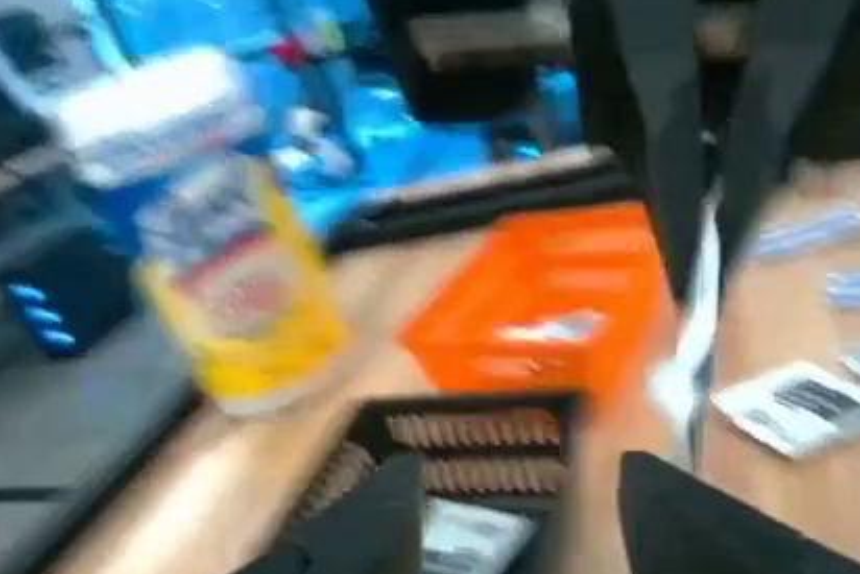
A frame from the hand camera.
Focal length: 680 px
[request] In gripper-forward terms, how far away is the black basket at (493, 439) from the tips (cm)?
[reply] Looks like 17.4 cm.
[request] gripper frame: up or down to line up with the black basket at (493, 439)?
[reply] It's down in the gripper's frame.
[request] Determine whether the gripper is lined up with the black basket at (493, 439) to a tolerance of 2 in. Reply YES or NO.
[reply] NO.
